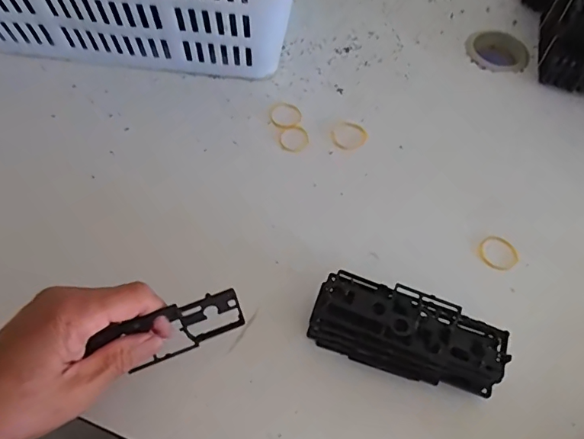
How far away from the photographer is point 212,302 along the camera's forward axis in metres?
0.296

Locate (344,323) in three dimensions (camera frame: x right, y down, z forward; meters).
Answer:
(0.035, 0.069, 0.308)

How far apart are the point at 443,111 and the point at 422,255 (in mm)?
165

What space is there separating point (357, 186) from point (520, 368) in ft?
0.630

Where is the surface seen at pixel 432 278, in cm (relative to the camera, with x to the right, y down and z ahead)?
(11.5, 4.8, 37.8)

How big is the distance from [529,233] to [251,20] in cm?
30.2

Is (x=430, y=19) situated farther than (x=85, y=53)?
Yes

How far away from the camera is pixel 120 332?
281 mm

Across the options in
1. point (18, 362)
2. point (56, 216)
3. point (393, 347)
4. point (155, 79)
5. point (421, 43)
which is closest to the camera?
point (18, 362)

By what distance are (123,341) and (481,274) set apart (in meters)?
0.273

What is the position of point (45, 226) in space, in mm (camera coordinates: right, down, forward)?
(-206, 6, 394)

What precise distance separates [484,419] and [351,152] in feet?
0.803

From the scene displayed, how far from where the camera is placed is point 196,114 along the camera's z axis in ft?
1.477

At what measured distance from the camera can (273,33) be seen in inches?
17.03

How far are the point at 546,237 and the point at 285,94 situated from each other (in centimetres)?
27.5

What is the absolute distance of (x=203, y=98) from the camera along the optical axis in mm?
463

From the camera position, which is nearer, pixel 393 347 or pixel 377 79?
pixel 393 347

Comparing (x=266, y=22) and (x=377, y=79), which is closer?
(x=266, y=22)

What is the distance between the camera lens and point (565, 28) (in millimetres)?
448

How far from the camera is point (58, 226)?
396 mm

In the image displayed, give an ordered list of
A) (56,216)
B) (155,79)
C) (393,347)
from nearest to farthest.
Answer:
1. (393,347)
2. (56,216)
3. (155,79)

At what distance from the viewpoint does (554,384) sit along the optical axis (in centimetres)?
33.5

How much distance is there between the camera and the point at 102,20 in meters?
0.425
